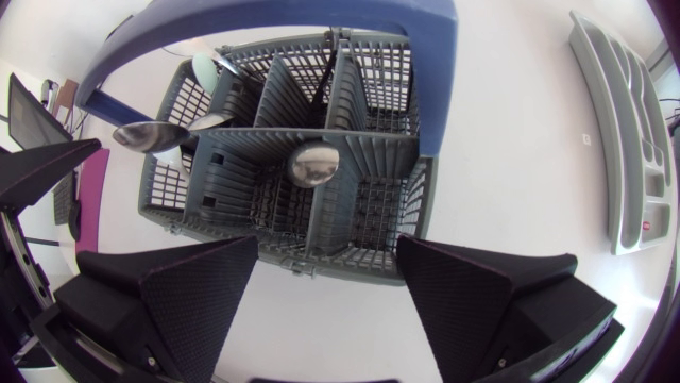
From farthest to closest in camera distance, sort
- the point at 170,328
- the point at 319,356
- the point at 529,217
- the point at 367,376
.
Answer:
the point at 529,217, the point at 319,356, the point at 367,376, the point at 170,328

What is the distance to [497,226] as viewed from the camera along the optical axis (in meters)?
0.270

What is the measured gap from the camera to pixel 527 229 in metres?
0.260

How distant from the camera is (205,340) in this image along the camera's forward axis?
0.053 m

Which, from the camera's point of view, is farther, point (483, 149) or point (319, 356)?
point (483, 149)

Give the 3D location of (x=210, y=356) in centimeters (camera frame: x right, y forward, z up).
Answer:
(-3.7, 5.3, -5.5)

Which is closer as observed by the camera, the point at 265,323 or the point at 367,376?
the point at 367,376

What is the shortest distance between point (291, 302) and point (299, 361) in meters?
0.102

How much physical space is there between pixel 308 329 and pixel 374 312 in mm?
92

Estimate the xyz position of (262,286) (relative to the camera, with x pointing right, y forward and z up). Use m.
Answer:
(-0.104, 0.336, -0.165)

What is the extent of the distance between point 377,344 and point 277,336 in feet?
0.396

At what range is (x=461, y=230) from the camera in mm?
279

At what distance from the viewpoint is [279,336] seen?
0.246m

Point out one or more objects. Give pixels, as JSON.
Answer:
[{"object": "spoon", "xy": [313, 161]}]

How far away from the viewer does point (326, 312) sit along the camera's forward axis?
11.51 inches

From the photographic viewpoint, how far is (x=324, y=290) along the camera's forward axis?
335mm

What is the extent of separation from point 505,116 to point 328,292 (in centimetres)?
37.5

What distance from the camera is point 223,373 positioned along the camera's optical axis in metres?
0.178
